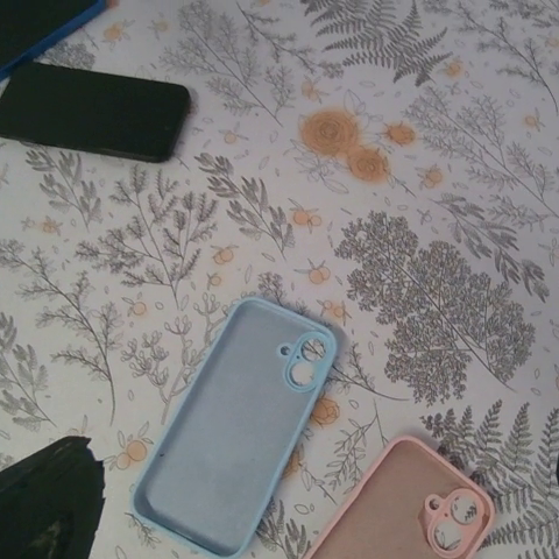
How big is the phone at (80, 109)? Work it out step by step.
Real size ≈ 14.8 cm
Edges: (0, 96), (180, 126)
Size in the image = √((180 − 0)² + (126 − 96)²) = 182 px
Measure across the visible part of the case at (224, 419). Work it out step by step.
Real size ≈ 7.6 cm
Edges: (184, 399), (290, 452)
Size in the image = √((290 − 184)² + (452 − 399)²) = 119 px
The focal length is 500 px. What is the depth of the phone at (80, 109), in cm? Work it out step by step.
Depth = focal length × real size / size in the image = 500 × 14.8 / 182 = 40.7 cm
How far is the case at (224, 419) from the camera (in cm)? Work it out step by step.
Depth = focal length × real size / size in the image = 500 × 7.6 / 119 = 31.9 cm
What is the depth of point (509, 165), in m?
0.387
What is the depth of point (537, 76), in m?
0.418
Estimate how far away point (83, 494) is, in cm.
9.0
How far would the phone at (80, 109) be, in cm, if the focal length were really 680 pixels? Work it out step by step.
Depth = focal length × real size / size in the image = 680 × 14.8 / 182 = 55.3 cm
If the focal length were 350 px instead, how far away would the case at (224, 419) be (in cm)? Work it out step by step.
Depth = focal length × real size / size in the image = 350 × 7.6 / 119 = 22.4 cm
